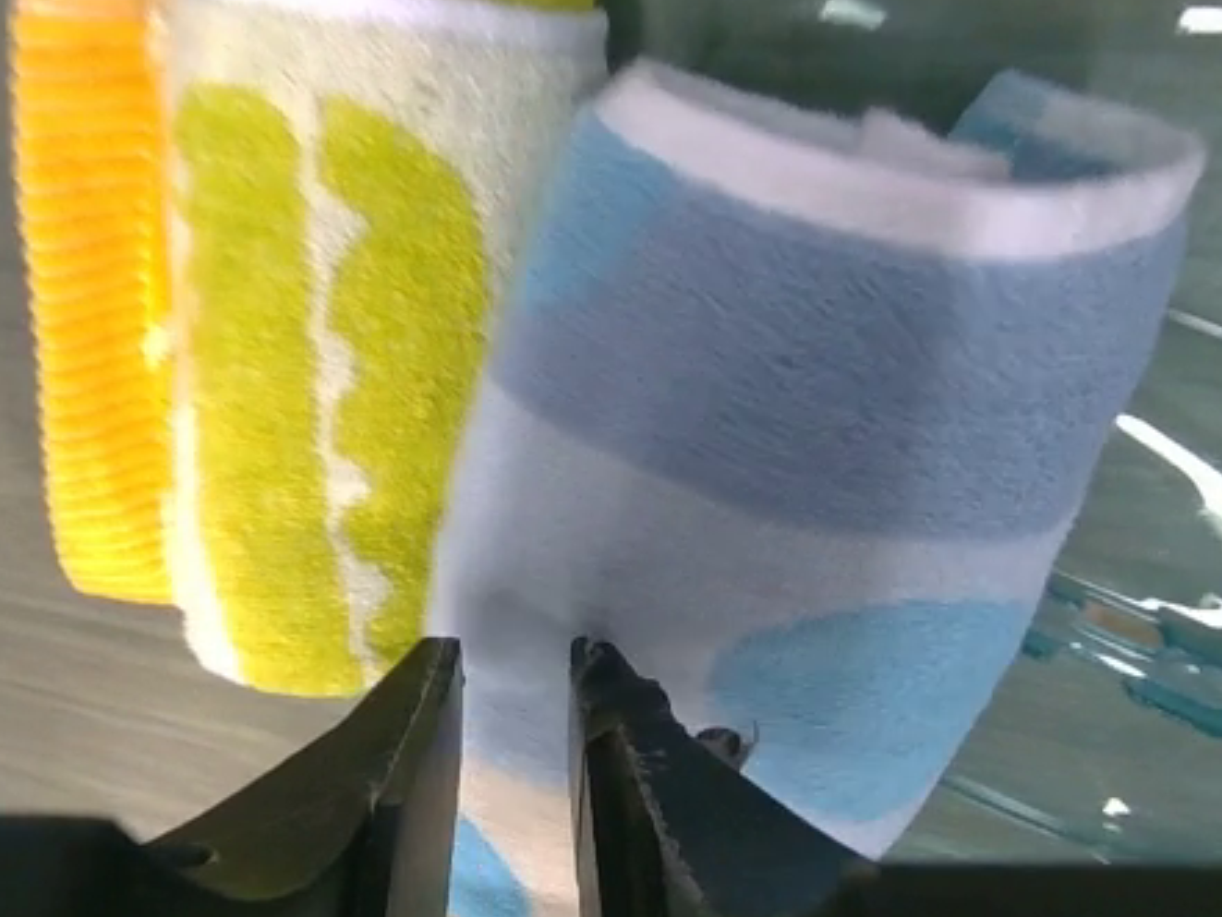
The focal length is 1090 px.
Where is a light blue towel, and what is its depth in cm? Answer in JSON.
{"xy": [832, 461], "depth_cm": 13.5}
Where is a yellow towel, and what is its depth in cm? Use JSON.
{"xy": [336, 339], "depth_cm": 16.4}
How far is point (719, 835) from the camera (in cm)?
8.2
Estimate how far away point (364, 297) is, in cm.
16.1
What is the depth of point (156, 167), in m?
0.17
